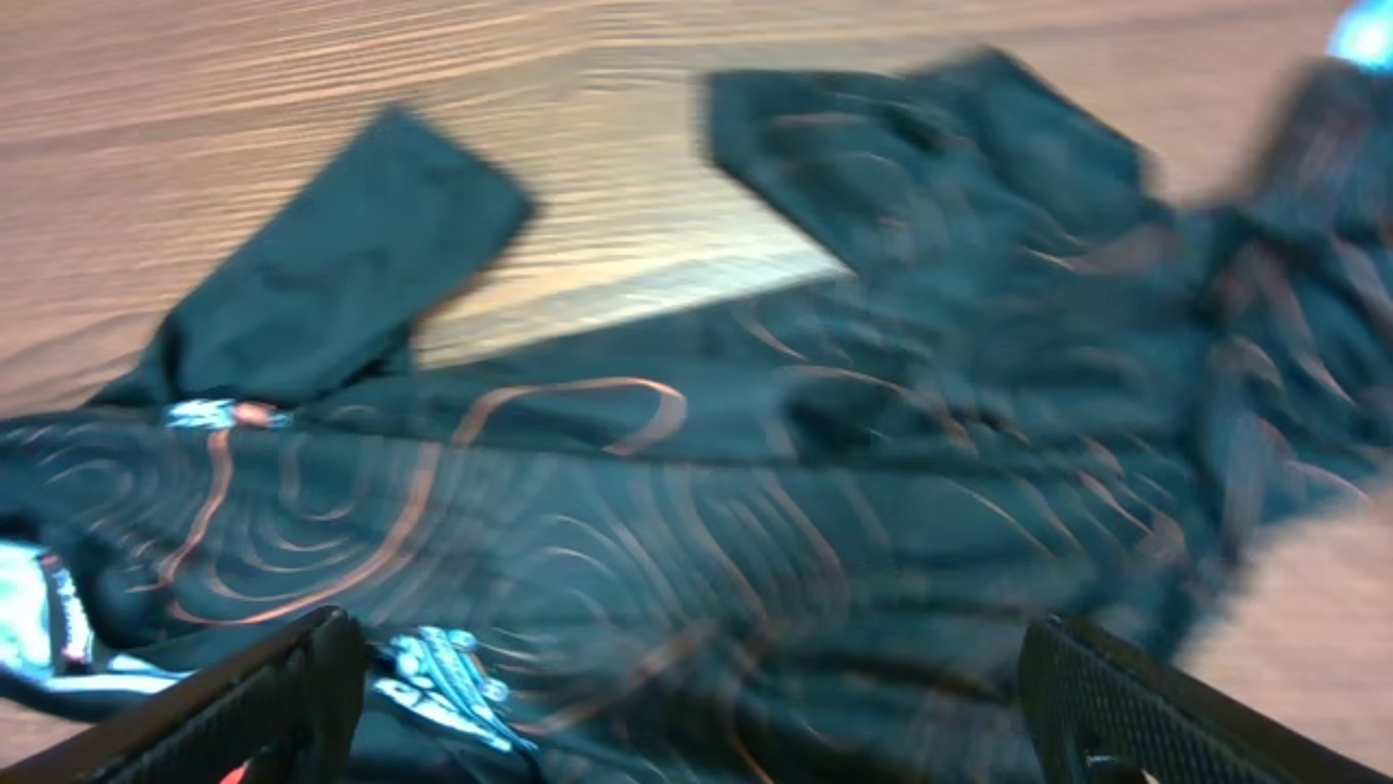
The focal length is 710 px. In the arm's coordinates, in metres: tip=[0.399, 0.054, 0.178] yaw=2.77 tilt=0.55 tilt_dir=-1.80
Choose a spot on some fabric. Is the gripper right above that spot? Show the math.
Fabric: pixel (747, 504)
Spot straight below the gripper: (734, 533)
Offset right in the image: about 0.006 m
Offset up in the image: about 0.012 m
Image right, in the arm's axes = (cos(yaw), sin(yaw)) = (cos(2.77), sin(2.77)) = (-0.932, 0.363)
Image up, in the arm's axes = (-sin(yaw), cos(yaw)) = (-0.363, -0.932)
Move = offset right * image right + offset up * image up = 0.006 * (-0.932, 0.363) + 0.012 * (-0.363, -0.932) = (-0.010, -0.009) m
Goal = tip + move = (0.399, 0.054) + (-0.010, -0.009) = (0.389, 0.045) m
Distance to move = sqrt((-0.010)^2 + (-0.009)^2) = 0.013 m
Lined up (within 0.02 m)? 0.013 < 0.02, so yes
